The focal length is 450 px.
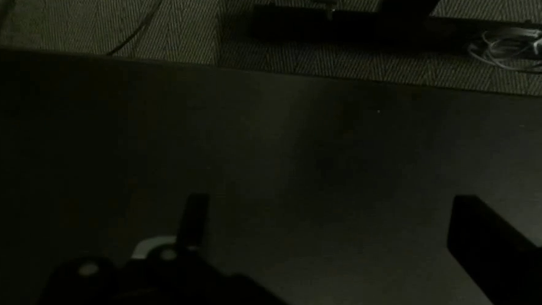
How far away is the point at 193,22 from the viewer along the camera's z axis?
1.18 meters

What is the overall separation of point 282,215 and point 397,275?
9.8 centimetres

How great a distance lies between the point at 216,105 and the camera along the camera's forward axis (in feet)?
1.20

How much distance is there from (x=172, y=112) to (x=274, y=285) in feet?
0.54

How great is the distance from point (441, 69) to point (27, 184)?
0.94 metres

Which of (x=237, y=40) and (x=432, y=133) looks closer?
(x=432, y=133)

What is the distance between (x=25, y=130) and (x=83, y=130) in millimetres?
58

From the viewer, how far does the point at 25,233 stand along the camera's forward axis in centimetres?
40.2

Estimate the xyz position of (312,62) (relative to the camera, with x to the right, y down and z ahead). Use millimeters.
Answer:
(102, -224, 1123)

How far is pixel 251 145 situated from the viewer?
0.36 metres

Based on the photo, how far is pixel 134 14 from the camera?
121.3 cm

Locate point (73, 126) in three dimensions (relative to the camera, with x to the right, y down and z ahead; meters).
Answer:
(-0.174, -0.023, 0.387)

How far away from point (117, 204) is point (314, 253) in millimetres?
173

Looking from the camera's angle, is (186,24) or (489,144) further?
(186,24)

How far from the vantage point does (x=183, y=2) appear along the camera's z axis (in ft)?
3.89

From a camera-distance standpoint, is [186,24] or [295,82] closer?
[295,82]

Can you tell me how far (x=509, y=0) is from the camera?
1.01m

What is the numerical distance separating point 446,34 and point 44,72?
0.85 meters

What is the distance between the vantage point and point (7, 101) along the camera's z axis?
1.303ft

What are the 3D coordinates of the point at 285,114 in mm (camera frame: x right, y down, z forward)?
(11, -30, 355)

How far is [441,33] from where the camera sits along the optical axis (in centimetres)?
98.8
